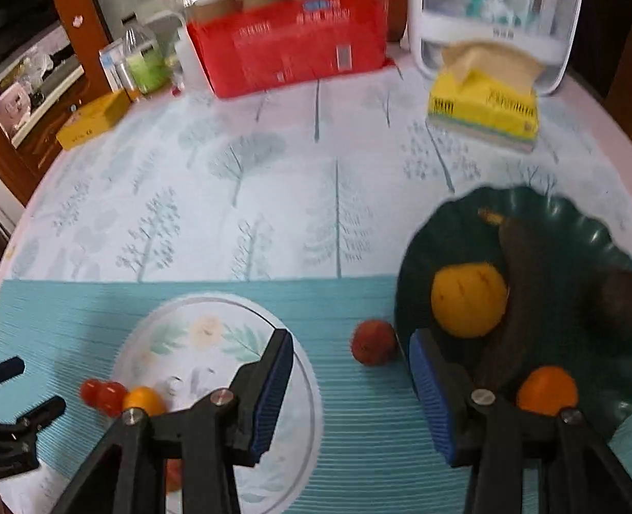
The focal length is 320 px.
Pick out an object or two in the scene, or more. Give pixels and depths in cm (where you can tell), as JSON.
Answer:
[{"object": "flat yellow box", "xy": [94, 120]}, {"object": "white-framed clear container", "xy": [499, 4]}, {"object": "dark green scalloped dish", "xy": [555, 220], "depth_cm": 22.7}, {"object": "round table", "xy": [622, 189]}, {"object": "yellow-orange citrus fruit", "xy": [469, 300], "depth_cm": 17.4}, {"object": "small orange", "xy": [548, 389], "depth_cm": 14.3}]

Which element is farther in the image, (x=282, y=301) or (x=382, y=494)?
(x=282, y=301)

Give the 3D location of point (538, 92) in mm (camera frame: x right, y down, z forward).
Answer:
(347, -266, 355)

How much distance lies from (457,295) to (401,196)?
13.8cm

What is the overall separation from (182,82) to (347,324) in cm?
56.0

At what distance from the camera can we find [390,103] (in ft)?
1.234

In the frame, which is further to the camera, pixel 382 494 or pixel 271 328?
pixel 271 328

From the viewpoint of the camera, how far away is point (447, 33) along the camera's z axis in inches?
12.43

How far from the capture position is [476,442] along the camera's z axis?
0.186ft

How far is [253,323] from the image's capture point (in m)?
0.246

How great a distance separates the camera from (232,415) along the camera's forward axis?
2.89 inches

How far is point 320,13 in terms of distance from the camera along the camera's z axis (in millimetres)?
329

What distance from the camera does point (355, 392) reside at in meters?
0.205

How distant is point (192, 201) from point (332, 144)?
0.566 ft

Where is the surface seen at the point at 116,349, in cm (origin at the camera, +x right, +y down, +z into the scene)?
(-19.7, 8.9, 25.2)

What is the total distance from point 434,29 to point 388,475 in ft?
1.611

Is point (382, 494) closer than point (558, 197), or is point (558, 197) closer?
point (382, 494)

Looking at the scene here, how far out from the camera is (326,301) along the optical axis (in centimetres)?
24.6
